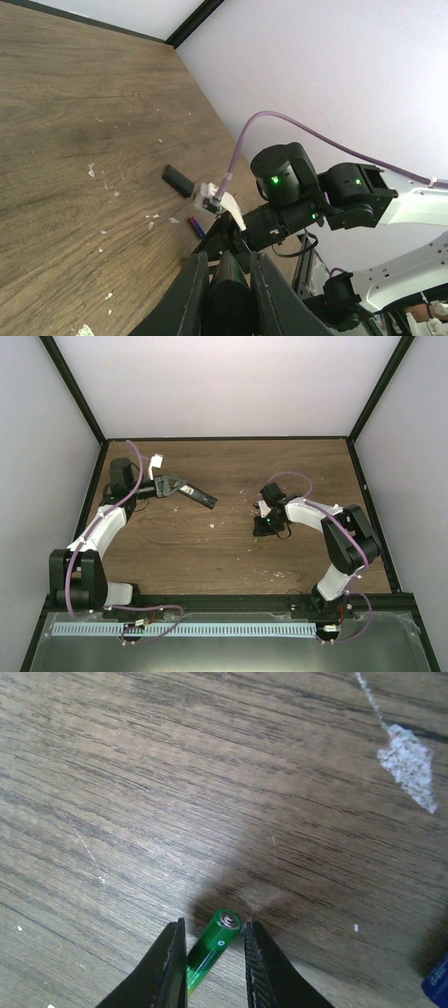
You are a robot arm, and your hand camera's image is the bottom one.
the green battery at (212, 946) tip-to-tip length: 0.028 metres.
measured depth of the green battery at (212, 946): 0.094 metres.
